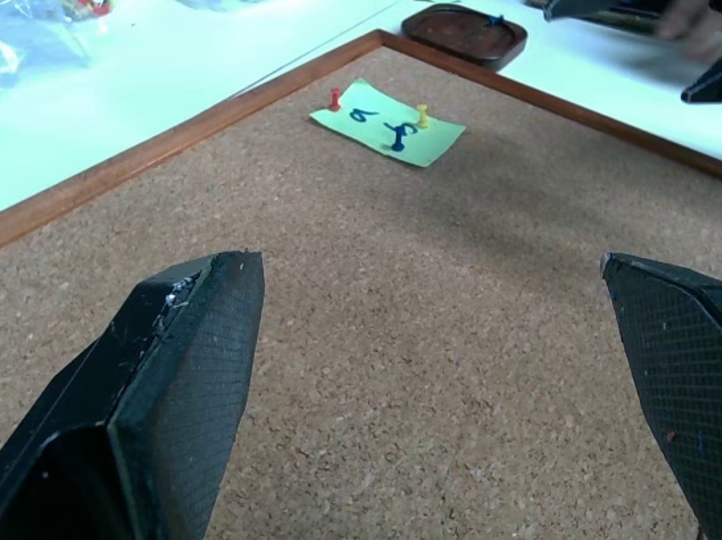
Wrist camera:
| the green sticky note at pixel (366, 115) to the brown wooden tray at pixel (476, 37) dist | 0.16 m |
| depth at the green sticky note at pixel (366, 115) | 0.31 m |
